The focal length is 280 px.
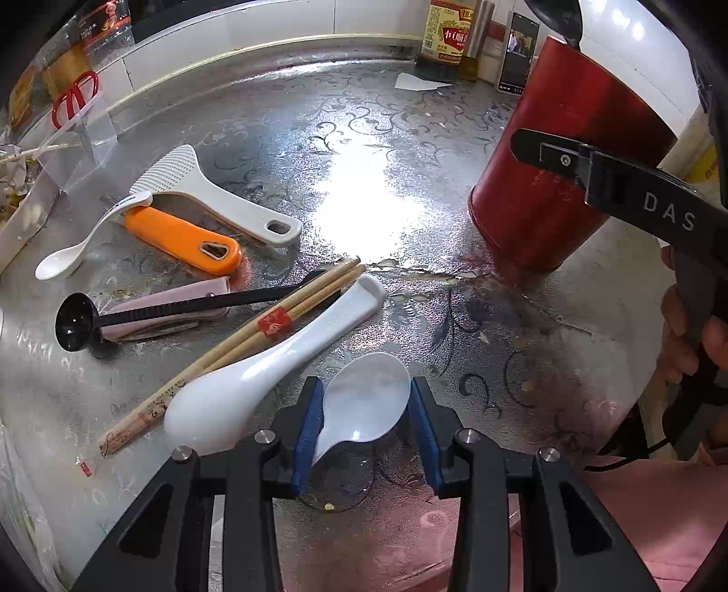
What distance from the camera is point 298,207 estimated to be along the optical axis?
0.171 meters

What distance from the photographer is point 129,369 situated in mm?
122

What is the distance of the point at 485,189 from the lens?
15.5cm

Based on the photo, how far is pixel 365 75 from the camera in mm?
273

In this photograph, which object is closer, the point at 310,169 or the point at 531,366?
the point at 531,366

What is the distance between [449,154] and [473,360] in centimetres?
17.8

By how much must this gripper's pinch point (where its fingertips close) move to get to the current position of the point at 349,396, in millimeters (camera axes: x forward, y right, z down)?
(-4, -6, 4)

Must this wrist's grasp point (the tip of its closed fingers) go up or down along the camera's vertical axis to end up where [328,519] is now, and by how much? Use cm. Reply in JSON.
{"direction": "down", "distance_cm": 6.4}

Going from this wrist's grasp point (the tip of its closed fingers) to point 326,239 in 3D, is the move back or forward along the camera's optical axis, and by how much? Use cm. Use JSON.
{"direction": "forward", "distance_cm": 3.2}

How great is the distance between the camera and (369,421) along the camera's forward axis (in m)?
0.123

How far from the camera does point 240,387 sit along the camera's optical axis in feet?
0.368

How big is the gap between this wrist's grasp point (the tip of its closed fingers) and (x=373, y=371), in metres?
0.009

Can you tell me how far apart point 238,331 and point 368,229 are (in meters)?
0.097

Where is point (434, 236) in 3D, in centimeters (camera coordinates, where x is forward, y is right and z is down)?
(17.0, 4.5, -4.9)

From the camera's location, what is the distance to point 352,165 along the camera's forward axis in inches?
7.49

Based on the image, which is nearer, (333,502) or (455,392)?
(333,502)

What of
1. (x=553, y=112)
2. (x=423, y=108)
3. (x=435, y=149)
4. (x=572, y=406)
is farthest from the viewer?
(x=423, y=108)

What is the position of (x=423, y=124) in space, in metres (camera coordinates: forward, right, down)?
(0.226, 0.059, -0.186)

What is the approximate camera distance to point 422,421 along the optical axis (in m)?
0.094

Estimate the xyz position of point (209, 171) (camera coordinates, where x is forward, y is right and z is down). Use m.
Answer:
(0.183, -0.127, -0.116)

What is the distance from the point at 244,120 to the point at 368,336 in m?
0.250

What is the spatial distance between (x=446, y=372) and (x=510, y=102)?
1.426 ft

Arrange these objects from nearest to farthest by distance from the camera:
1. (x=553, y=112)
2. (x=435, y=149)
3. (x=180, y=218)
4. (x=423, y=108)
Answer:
(x=553, y=112), (x=180, y=218), (x=435, y=149), (x=423, y=108)

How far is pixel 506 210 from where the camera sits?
0.474 ft

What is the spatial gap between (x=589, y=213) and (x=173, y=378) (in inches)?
9.54

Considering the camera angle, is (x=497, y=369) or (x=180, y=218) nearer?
(x=497, y=369)

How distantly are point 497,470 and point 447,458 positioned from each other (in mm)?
16
